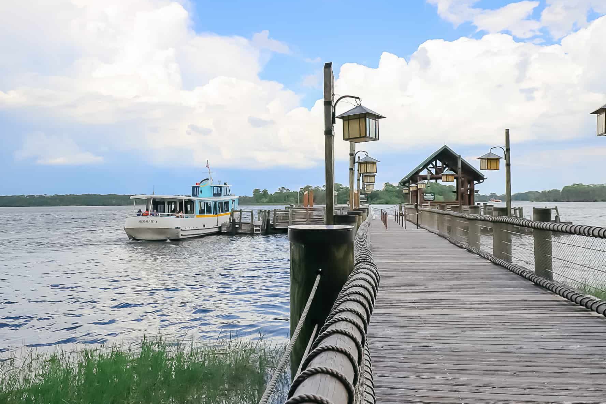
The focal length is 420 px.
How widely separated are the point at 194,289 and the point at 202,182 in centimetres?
2671

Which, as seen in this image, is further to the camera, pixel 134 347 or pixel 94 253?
pixel 94 253

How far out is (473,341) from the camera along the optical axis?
3803mm

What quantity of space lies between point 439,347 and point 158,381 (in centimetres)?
410

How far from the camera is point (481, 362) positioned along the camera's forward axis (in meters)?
3.31

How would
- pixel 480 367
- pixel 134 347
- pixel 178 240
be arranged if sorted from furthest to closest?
pixel 178 240 → pixel 134 347 → pixel 480 367

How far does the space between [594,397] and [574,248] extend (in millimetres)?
29050

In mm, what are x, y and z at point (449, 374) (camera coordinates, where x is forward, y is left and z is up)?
(3092, -1086, -1278)

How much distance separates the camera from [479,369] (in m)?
3.18

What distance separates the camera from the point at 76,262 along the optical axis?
24.1 m

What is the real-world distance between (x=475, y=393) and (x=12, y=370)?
298 inches

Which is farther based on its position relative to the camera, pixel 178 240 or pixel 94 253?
pixel 178 240

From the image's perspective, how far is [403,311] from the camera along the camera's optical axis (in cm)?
487

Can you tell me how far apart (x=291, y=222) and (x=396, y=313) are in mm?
35285

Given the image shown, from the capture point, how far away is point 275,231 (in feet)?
133

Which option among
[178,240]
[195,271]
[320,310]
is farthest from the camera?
[178,240]

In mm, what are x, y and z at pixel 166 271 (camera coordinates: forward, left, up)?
(20402, 6699, -3396)

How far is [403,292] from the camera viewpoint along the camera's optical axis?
19.2 ft

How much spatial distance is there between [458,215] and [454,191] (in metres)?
25.7

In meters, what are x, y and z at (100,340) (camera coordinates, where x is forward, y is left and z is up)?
(9.72, 4.71, -3.23)

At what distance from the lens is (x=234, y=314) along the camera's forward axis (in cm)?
1152

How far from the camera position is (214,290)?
15.3 metres

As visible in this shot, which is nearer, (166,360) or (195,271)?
(166,360)
